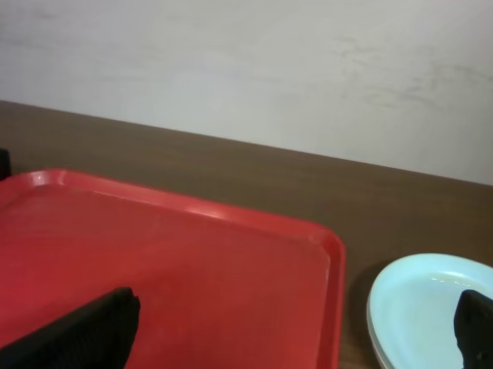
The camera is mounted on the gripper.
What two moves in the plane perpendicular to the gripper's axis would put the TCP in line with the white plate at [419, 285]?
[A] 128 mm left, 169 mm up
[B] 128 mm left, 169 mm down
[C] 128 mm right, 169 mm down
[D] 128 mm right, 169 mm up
[C]
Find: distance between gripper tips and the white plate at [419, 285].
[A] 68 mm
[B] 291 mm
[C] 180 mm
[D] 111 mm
[B]
